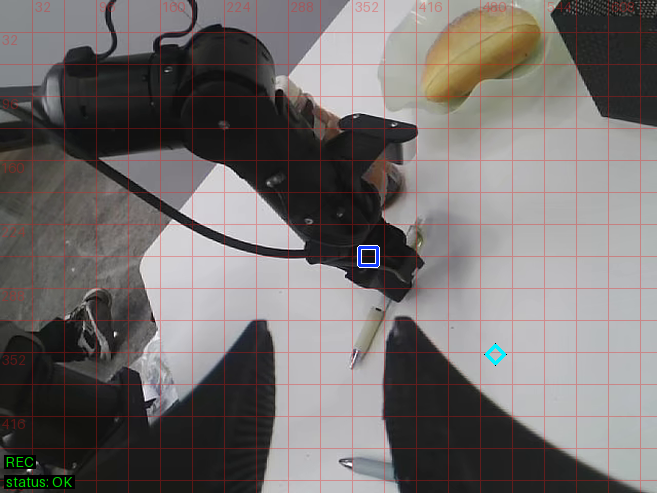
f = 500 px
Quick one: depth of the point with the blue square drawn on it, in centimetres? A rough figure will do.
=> 38 centimetres
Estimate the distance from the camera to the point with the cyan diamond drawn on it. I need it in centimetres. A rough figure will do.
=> 36 centimetres
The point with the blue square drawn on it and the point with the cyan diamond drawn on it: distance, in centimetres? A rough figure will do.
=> 11 centimetres
